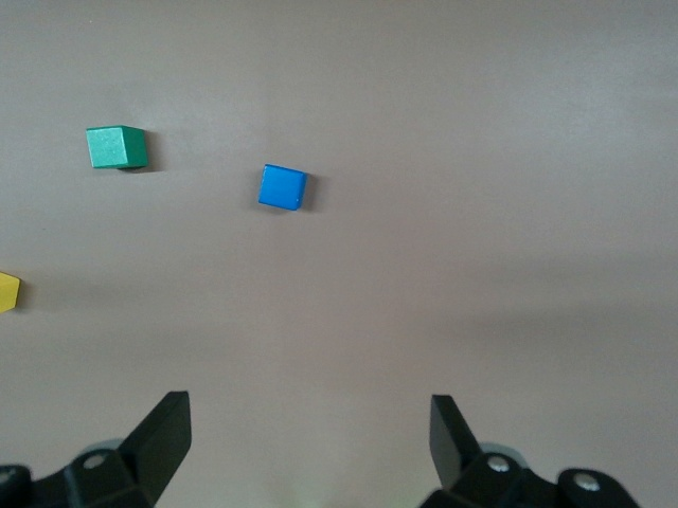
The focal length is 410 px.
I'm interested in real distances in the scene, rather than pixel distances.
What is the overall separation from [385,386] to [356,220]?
250 millimetres

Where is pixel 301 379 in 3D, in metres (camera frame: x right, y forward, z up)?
(-0.060, 0.610, -0.185)

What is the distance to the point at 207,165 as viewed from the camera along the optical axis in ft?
1.84

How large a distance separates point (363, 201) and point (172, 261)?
288 mm

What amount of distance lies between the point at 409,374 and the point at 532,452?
226 mm

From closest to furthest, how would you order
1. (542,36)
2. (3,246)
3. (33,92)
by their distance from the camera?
(542,36) < (33,92) < (3,246)

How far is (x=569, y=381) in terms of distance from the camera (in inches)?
23.21

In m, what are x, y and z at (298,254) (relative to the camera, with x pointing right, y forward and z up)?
(-0.061, 0.576, 0.002)

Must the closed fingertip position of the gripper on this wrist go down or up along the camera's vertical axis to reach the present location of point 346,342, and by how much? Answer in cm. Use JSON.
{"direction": "down", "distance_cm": 6.6}

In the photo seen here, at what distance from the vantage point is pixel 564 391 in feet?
1.94

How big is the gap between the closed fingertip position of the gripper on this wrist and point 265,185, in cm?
39.2

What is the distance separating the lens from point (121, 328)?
61.1cm

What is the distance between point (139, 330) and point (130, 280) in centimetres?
7.7

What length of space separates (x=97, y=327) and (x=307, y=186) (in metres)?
0.38

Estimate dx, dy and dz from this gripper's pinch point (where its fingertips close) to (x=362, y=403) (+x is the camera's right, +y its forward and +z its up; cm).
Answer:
(4.2, 44.9, -16.2)

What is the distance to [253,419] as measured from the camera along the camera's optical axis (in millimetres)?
627

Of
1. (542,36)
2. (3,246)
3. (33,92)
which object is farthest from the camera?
(3,246)

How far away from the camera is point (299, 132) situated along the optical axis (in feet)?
1.79

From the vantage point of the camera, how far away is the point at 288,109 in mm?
541

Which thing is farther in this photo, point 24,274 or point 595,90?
point 24,274

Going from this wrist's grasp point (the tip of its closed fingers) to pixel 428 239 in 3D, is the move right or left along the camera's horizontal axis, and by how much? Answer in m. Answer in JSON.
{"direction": "right", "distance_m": 0.130}

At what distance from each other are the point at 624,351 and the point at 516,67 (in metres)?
0.42

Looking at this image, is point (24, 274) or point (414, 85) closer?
point (414, 85)

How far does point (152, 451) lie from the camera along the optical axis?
4.68 inches

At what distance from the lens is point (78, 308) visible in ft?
2.00

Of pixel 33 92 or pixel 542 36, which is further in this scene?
pixel 33 92

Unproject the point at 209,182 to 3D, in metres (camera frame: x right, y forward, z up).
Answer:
(-0.183, 0.564, 0.101)
